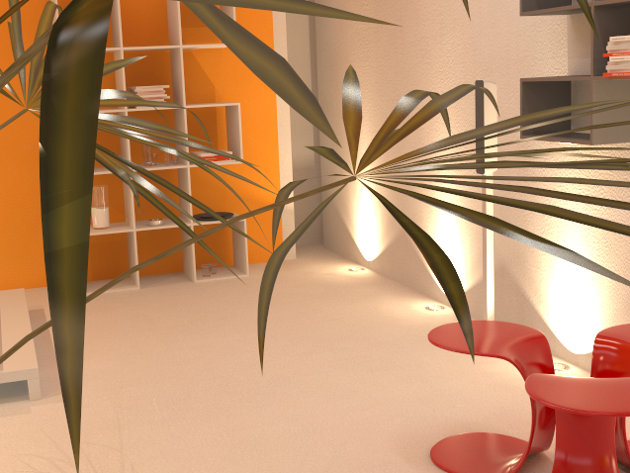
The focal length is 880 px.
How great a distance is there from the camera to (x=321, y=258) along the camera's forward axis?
667 centimetres

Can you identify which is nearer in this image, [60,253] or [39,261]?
[60,253]

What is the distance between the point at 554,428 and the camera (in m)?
3.11

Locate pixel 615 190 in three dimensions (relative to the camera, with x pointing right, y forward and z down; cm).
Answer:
(125, 375, -19)

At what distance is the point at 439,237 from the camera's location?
5.24m

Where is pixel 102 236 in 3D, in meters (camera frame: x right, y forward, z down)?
(-1.51, 6.15, 0.00)

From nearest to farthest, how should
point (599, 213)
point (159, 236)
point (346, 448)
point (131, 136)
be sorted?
point (131, 136) → point (346, 448) → point (599, 213) → point (159, 236)

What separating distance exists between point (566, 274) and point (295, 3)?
3828 mm

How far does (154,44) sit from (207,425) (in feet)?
11.0

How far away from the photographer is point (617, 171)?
3723 millimetres

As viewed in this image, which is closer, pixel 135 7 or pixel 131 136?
pixel 131 136

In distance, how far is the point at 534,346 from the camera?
3.08 meters

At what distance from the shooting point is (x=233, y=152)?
6160mm

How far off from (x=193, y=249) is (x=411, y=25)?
209 centimetres

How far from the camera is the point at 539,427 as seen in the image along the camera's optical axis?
10.0 feet

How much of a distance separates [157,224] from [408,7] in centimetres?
218

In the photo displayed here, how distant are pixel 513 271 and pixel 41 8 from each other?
3541 millimetres

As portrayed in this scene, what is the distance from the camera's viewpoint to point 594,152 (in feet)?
12.6

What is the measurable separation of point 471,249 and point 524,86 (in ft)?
4.18

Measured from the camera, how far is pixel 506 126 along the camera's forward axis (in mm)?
1249

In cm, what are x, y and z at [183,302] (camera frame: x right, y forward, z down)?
(-83, 551, 42)

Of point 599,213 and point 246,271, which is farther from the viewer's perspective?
point 246,271

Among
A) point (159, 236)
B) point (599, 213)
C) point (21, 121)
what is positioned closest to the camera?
point (599, 213)
